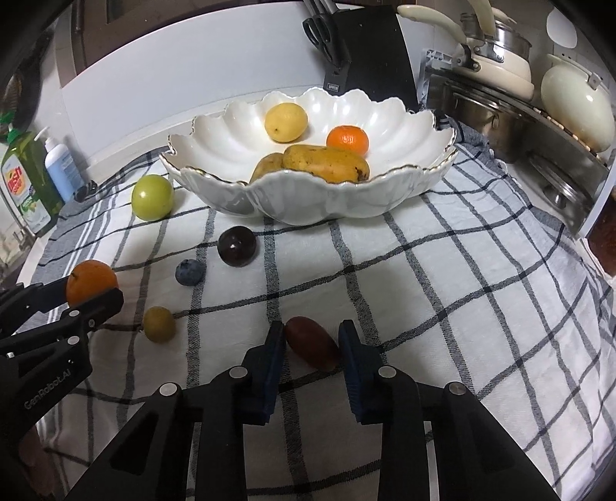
(1) After a horizontal flip of the image, would the small tangerine at (347,139) sit on the right side of the blueberry?
Solution: No.
(2) If you subtract the horizontal image position of the blueberry from that of the brown-spotted yellow mango, measured from the left edge, is the result positive?
Solution: Yes.
(3) After flipping this image so left swaps with right, is the green apple on the right or left?
Solution: Right.
(4) Should a planner that only sees the left half of the picture be able to grasp the green apple?
Solution: Yes.
(5) From the camera's view, which side of the small olive-yellow fruit at (159,324) should I push, right or left, to slide it away from the dark red oval fruit at (313,341)?
Solution: Right.
(6) Tap the small tangerine at (347,139) on its left side, camera view. Does the small tangerine at (347,139) end up farther or closer, relative to the dark plum?
Solution: Farther.
